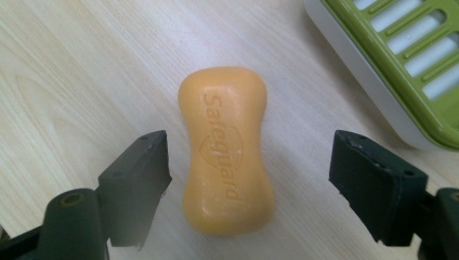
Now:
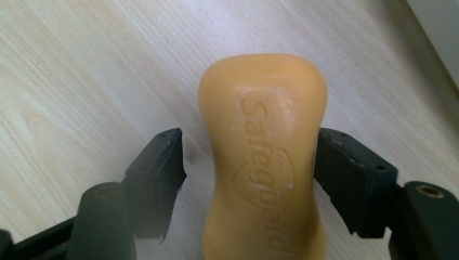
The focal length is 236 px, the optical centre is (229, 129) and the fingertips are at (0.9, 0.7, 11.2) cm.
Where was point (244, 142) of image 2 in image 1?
[206, 123]
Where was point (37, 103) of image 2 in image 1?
[63, 111]
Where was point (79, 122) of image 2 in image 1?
[93, 124]
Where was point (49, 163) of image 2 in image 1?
[68, 155]
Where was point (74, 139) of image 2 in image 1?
[88, 136]
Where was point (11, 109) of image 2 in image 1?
[44, 116]
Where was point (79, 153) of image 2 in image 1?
[92, 146]
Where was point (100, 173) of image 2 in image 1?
[107, 162]
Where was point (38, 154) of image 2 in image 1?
[61, 148]
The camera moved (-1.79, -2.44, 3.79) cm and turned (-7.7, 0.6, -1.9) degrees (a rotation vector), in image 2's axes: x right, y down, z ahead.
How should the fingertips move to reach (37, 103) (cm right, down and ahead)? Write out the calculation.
Same point in image 1: (63, 111)
Lens distortion: small
Without the rotation = (63, 111) rotated by (7.7, -0.6, 1.9) degrees = (57, 73)
Disparity in y = 73 − 103 = -30 px
Pixels from centre = 73 − 129 = -56 px
Depth = (focal length × move down − pixels from centre × move ahead) / disparity = (236 × (-2.44) − (-56) × 3.79) / (-30) = (-575.84 − (-212.24)) / (-30) = -363.6 / (-30) = 12.1 cm
Right of the camera = (x − centre x) × depth / focal length = (37 − 229) × 12.1 / 236 = -9.8 cm
Down from the camera = (y − centre y) × depth / focal length = (103 − 129) × 12.1 / 236 = -1.3 cm
Offset = (right, down, depth) − fingertips = (-9.8, -1.3, 12.1) − (0.9, 0.7, 11.2) = (-10.7, -2.0, 0.9) cm
Between the fingers? no
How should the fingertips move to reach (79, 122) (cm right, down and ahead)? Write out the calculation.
Same point in image 1: (93, 124)
Lens distortion: small
Without the rotation = (93, 124) rotated by (7.7, -0.6, 1.9) degrees = (89, 87)
Disparity in y = 87 − 122 = -35 px
Pixels from centre = 87 − 129 = -42 px
Depth = (focal length × move down − pixels from centre × move ahead) / disparity = (236 × (-2.44) − (-42) × 3.79) / (-35) = (-575.84 − (-159.18)) / (-35) = -416.66 / (-35) = 11.9 cm
Right of the camera = (x − centre x) × depth / focal length = (79 − 229) × 11.9 / 236 = -7.6 cm
Down from the camera = (y − centre y) × depth / focal length = (122 − 129) × 11.9 / 236 = -0.4 cm
Offset = (right, down, depth) − fingertips = (-7.6, -0.4, 11.9) − (0.9, 0.7, 11.2) = (-8.5, -1.1, 0.7) cm
Between the fingers? no
